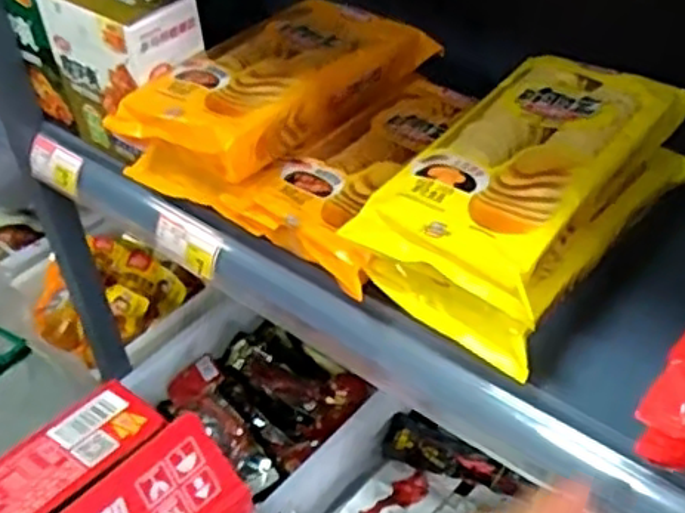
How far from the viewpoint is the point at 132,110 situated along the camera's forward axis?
2.042 ft

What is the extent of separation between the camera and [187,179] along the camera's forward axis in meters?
0.638

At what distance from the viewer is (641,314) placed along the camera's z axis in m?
0.571

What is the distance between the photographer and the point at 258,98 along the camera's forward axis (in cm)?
61.7

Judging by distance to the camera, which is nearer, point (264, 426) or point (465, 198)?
point (465, 198)

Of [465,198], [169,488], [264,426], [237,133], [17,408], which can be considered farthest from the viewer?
[264,426]

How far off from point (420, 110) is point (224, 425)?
18.94 inches

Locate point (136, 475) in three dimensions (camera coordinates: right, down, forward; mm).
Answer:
(-154, 164, 615)

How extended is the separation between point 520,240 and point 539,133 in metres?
0.110

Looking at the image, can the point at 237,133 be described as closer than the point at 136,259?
Yes

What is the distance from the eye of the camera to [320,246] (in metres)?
0.561

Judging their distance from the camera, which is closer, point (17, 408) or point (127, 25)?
point (127, 25)

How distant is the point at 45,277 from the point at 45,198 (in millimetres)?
369

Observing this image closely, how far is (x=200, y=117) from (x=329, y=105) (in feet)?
0.368

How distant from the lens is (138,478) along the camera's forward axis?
61.6cm

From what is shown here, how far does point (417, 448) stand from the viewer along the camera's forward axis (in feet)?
3.157

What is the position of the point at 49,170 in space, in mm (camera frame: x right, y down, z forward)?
(-275, -80, 781)

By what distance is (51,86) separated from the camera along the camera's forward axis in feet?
2.459

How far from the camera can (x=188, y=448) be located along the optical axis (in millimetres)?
647

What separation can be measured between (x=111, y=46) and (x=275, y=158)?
153mm

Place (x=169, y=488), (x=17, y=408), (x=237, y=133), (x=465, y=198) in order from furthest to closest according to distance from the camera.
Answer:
(x=17, y=408) → (x=169, y=488) → (x=237, y=133) → (x=465, y=198)

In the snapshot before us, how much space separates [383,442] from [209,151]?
0.523m

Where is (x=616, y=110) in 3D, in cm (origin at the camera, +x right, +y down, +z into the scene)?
(18.4, -9.8, 55.4)
